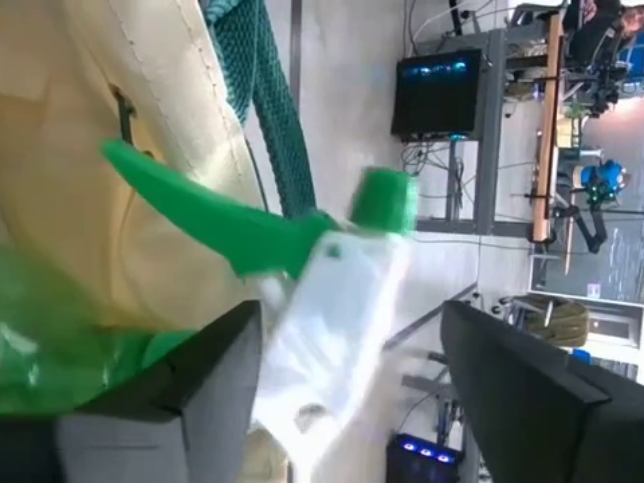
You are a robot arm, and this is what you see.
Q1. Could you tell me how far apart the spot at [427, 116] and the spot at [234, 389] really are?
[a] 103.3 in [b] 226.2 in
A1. [a] 103.3 in

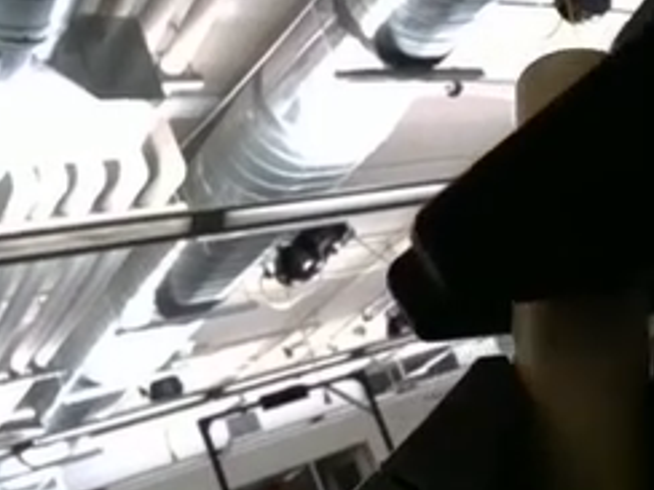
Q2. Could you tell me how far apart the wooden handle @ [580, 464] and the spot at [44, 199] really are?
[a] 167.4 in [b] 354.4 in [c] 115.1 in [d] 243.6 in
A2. [c] 115.1 in

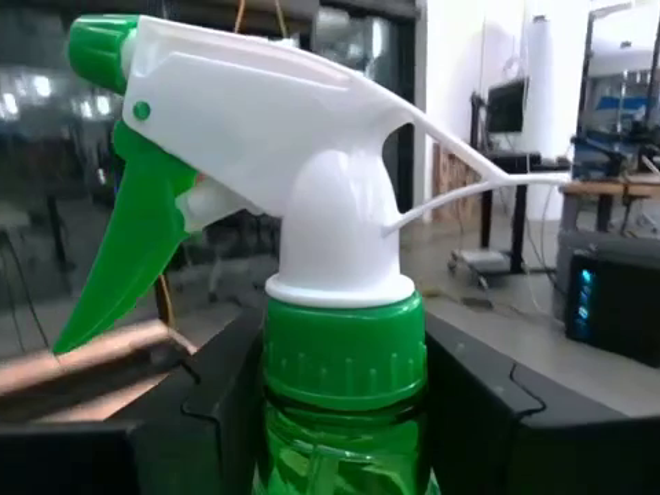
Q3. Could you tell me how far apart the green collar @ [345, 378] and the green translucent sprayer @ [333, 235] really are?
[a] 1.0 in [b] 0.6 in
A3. [a] 1.0 in

